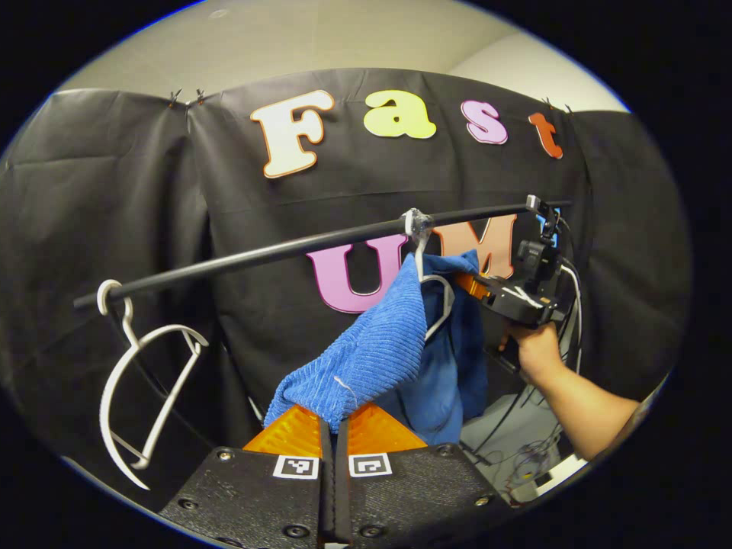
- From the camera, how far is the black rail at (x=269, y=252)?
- approx. 8.5 inches
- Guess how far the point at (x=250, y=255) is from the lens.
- approx. 8.2 inches
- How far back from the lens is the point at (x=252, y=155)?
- approx. 22.9 inches
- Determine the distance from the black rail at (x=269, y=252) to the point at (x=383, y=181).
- approx. 20.5 inches
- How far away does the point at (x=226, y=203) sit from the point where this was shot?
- approx. 23.5 inches
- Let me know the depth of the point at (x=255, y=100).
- approx. 20.4 inches
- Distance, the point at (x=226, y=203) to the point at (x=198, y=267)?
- approx. 20.7 inches
